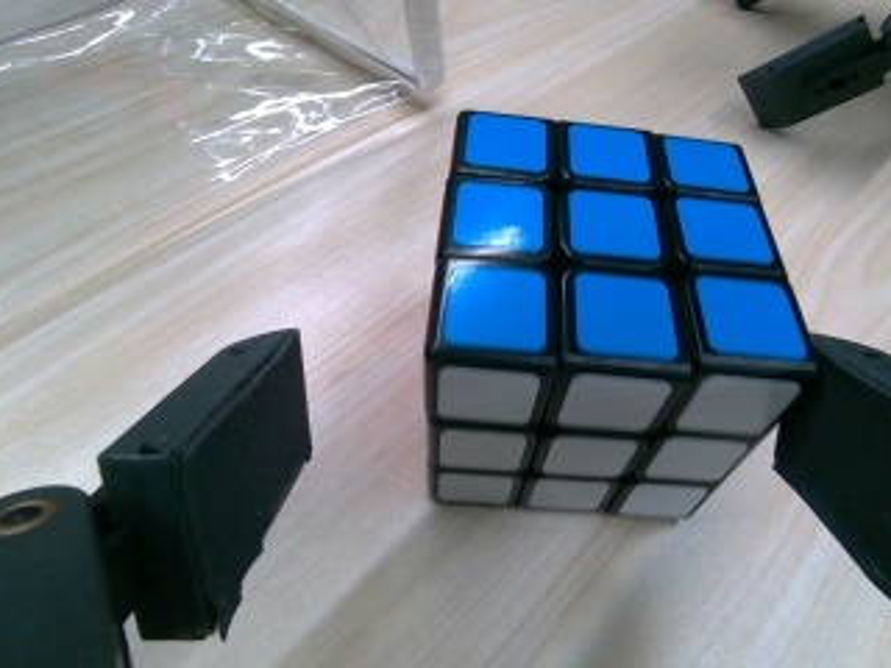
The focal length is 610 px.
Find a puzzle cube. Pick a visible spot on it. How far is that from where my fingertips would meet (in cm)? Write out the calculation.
Where the fingertips would meet: pixel (541, 374), depth ≈ 11.4 cm
Puzzle cube: pixel (619, 360), depth ≈ 8.6 cm
Ahead = object depth - fingertip depth = 8.6 - 11.4 = -2.8 cm
Right of the fingertips ≈ 0.9 cm
Down from the fingertips ≈ -0.4 cm
Total distance = sqrt(ahead^2 + right^2 + down^2) = sqrt((-2.8)^2 + 0.9^2 + (-0.4)^2) = 3.0 cm
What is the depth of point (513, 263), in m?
0.085
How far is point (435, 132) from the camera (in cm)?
20.4
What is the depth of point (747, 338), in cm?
8.1
